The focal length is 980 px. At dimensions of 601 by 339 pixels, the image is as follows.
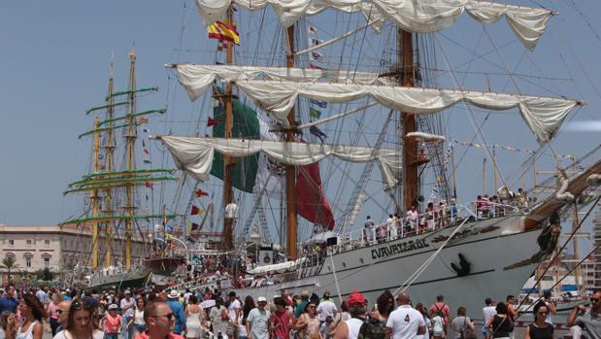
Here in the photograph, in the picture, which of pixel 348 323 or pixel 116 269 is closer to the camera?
pixel 348 323

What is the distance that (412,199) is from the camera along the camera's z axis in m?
35.1

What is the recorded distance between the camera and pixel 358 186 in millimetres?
42000

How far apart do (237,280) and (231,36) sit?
606 inches

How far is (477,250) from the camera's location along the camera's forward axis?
27.3 metres

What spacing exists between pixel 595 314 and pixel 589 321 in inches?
4.8

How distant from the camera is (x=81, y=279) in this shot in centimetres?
7956

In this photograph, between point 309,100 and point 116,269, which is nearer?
point 309,100

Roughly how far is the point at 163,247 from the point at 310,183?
685 inches

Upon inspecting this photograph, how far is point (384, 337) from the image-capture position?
952 centimetres

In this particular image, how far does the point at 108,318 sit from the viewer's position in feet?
55.0

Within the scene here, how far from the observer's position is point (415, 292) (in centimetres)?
2939

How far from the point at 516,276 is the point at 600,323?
15.8 m

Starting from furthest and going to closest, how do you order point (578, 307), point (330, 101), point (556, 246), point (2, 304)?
point (330, 101) > point (556, 246) > point (2, 304) > point (578, 307)

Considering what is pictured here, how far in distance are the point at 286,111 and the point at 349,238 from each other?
32.0ft

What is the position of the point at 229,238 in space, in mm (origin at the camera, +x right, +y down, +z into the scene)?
(-3817, 3713, 52938)

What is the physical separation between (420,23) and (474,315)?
13519mm

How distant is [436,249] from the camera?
2866 cm

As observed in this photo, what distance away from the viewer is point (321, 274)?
116ft

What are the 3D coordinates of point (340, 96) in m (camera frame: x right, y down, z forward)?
(1.66, -3.04, 41.03)

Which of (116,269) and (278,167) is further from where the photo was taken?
(116,269)

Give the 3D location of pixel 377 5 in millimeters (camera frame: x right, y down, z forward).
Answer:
(2939, -6286, 37656)

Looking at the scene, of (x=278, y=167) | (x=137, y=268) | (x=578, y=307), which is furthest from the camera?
(x=137, y=268)
